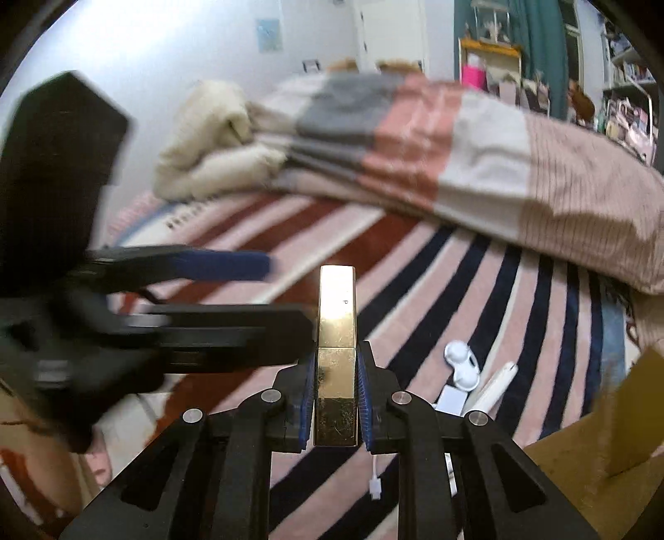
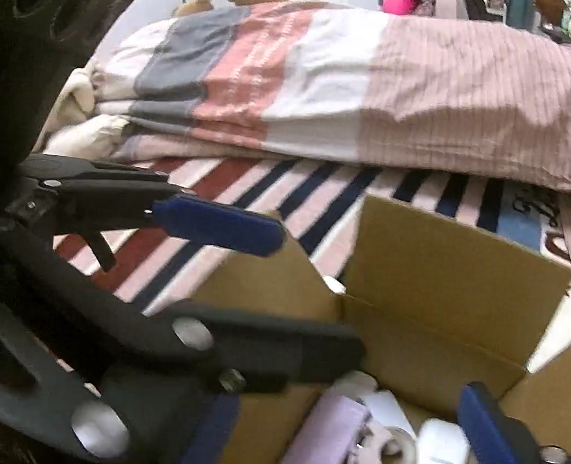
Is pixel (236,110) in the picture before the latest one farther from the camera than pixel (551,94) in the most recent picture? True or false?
true
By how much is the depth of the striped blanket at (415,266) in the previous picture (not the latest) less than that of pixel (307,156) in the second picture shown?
16.6 cm
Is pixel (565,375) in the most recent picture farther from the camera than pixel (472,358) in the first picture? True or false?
false
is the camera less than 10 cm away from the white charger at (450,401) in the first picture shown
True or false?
false
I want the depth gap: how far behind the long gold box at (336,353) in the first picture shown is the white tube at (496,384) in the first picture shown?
about 9.8 cm
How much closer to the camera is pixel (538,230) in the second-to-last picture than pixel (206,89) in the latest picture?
28.2 cm
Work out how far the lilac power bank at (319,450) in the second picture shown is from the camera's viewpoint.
about 19.8 cm
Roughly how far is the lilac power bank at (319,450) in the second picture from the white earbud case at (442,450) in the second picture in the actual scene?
about 9.3 cm
